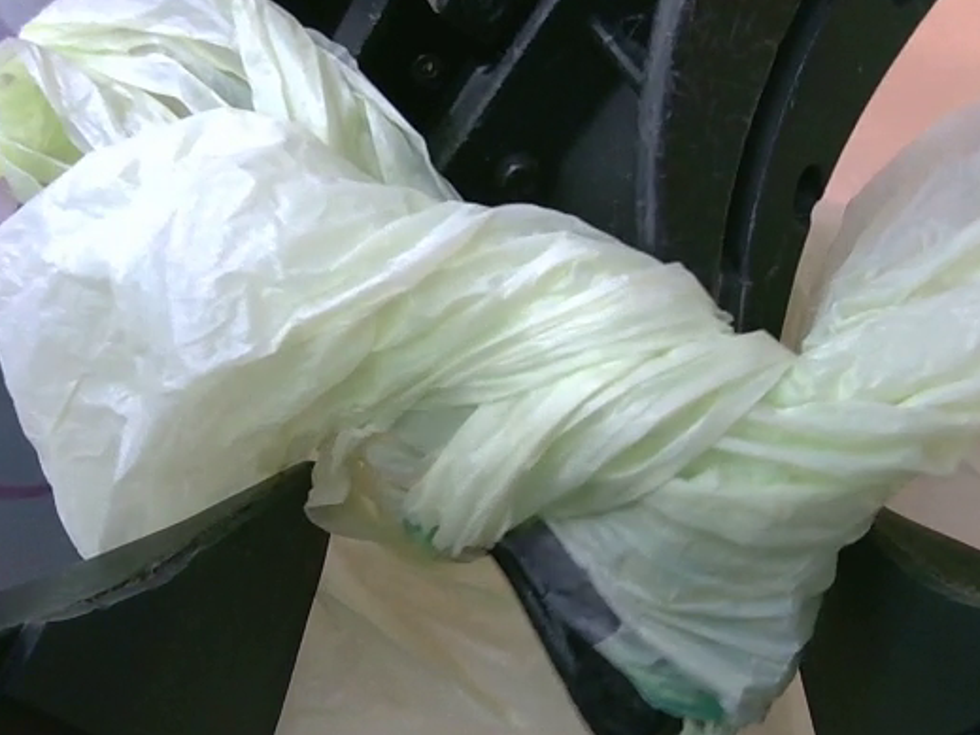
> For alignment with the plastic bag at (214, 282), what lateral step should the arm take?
4 cm left
